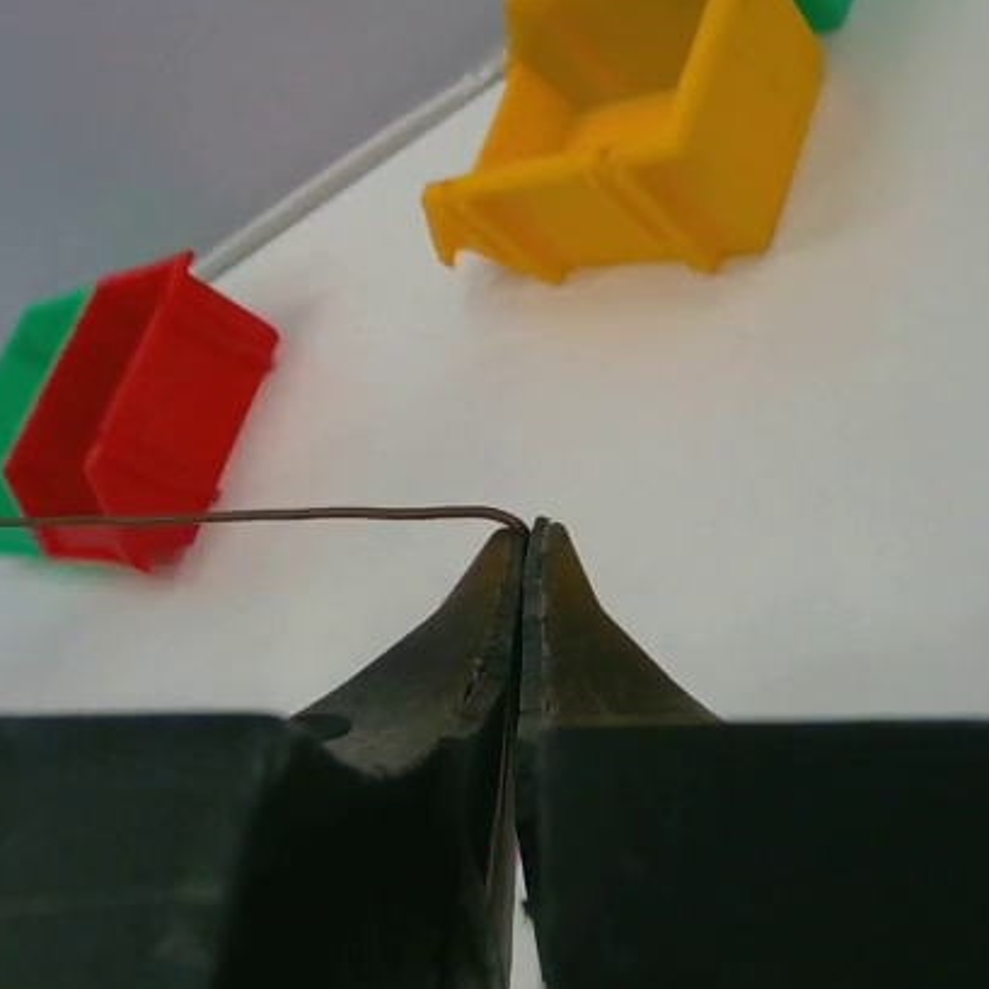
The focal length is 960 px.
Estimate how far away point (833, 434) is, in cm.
32.6
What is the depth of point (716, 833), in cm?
3.2
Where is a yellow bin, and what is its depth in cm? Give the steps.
Pixel: (666, 59)
Opposite edges: (428, 186), (821, 51)
Span in pixels = √((821 − 428)² + (186 − 51)²) = 416 px
Real span ≈ 17.6 cm
Depth = focal length × real span / span in pixels = 960 × 17.6 / 416 = 40.6 cm
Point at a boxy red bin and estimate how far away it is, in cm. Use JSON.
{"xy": [134, 426], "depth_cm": 51.9}
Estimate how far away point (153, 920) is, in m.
0.030
